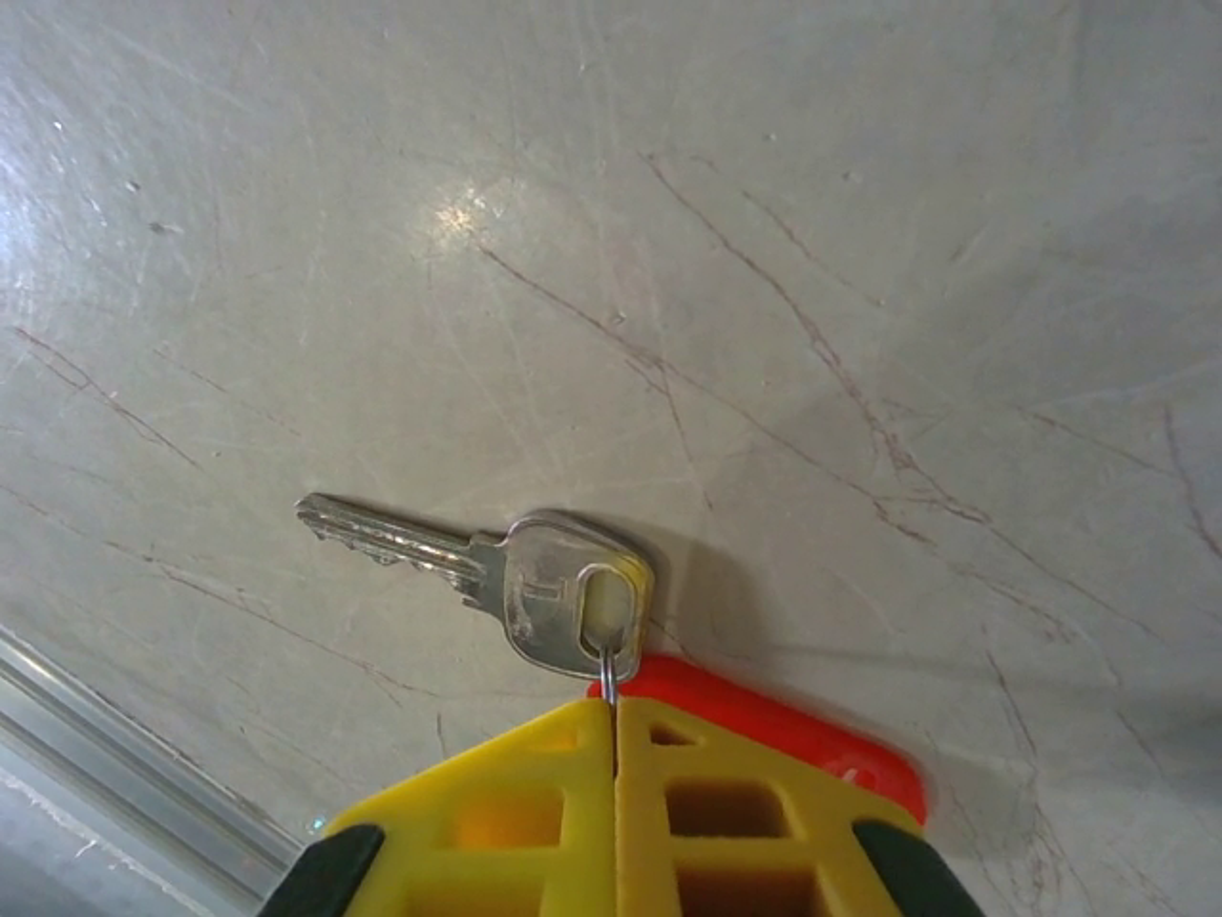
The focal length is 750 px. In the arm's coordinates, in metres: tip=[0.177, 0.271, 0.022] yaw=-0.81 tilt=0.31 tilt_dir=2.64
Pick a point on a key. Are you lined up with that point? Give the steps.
Key: at (516, 583)
Where the gripper would land: (636, 680)
Gap right in the image ≈ -0.017 m
Gap up in the image ≈ 0.012 m
Image right, in the arm's axes = (cos(yaw), sin(yaw)) = (cos(-0.81), sin(-0.81)) = (0.689, -0.724)
Image up, in the arm's axes = (-sin(yaw), cos(yaw)) = (0.724, 0.689)
Move = gap right × image right + gap up × image up = -0.017 × (0.689, -0.724) + 0.012 × (0.724, 0.689) = (-0.003, 0.021) m
New position = tip + move = (0.177, 0.271) + (-0.003, 0.021) = (0.174, 0.292) m
Length of the move = √((-0.003)² + 0.021²) = 0.021 m
Lined up (within 0.02 m)? 0.021 ≥ 0.02, so no
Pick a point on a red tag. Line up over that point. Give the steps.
Red tag: at (802, 726)
Where the gripper would land: (636, 680)
Gap right in the image ≈ 0.022 m
Gap up in the image ≈ -0.003 m
Image right, in the arm's axes = (cos(yaw), sin(yaw)) = (cos(-0.81), sin(-0.81)) = (0.689, -0.724)
Image up, in the arm's axes = (-sin(yaw), cos(yaw)) = (0.724, 0.689)
Move = gap right × image right + gap up × image up = 0.022 × (0.689, -0.724) + (-0.003) × (0.724, 0.689) = (0.013, -0.018) m
New position = tip + move = (0.177, 0.271) + (0.013, -0.018) = (0.190, 0.253) m
Length of the move = √(0.013² + (-0.018)²) = 0.022 m
Lined up before the move (within 0.02 m)? 0.022 ≥ 0.02, so no
